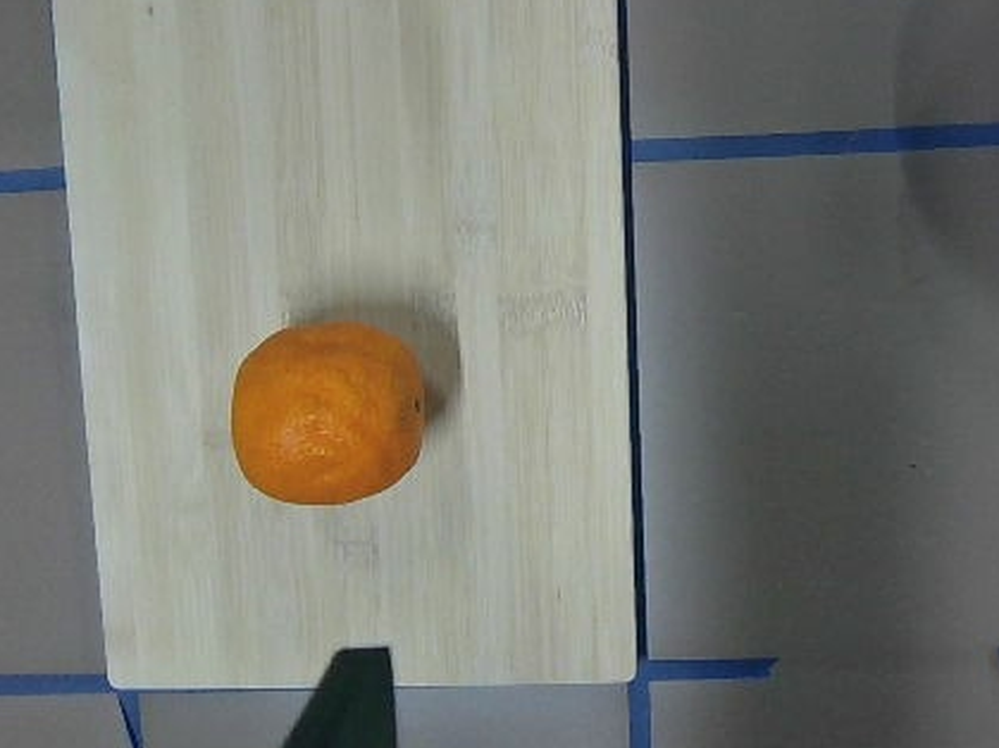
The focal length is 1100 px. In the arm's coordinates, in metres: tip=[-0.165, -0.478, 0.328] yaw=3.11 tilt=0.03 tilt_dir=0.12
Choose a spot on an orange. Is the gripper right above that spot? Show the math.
Orange: pixel (327, 415)
Spot straight below the gripper: (689, 324)
Offset right in the image: about -0.140 m
Offset up in the image: about -0.023 m
Image right, in the arm's axes = (cos(yaw), sin(yaw)) = (cos(3.11), sin(3.11)) = (-1.000, 0.032)
Image up, in the arm's axes = (-sin(yaw), cos(yaw)) = (-0.032, -1.000)
Move = offset right * image right + offset up * image up = -0.140 * (-1.000, 0.032) + (-0.023) * (-0.032, -1.000) = (0.141, 0.019) m
New position = tip + move = (-0.165, -0.478) + (0.141, 0.019) = (-0.024, -0.459) m
Distance to move = sqrt(0.141^2 + 0.019^2) = 0.142 m
Lined up (within 0.02 m)? 0.142 >= 0.02, so no
